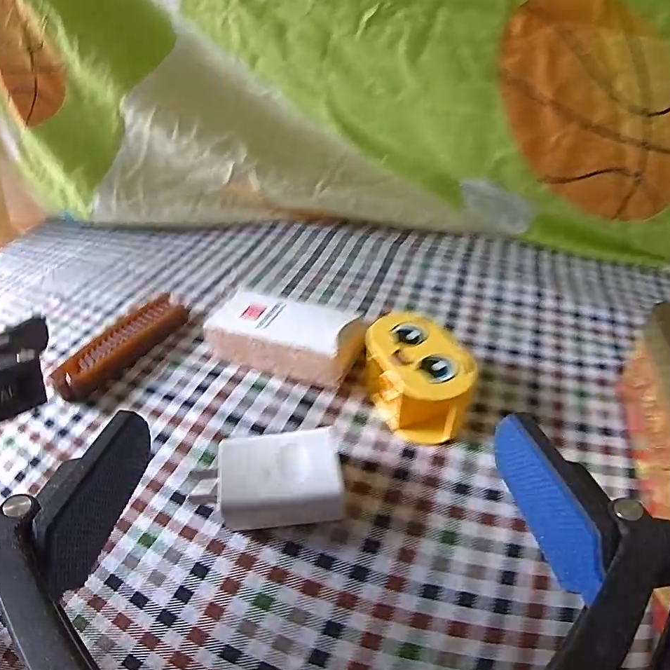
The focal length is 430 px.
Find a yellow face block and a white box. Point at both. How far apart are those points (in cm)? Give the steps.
Yellow face block: pixel (418, 371), depth ≈ 18.4 cm
White box: pixel (281, 336), depth ≈ 21.6 cm
Offset across the image ≈ 6.4 cm
Depth offset = 21.6 − 18.4 = 3.2 cm
Distance = √(offset across the image² + depth offset²) = √(6.4² + 3.2²) = 7.2 cm
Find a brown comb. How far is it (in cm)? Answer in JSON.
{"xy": [120, 350], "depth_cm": 23.4}
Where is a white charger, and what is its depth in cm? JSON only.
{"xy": [281, 476], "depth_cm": 15.3}
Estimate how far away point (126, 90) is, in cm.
32.3
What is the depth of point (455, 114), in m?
0.260
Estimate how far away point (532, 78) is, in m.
0.227
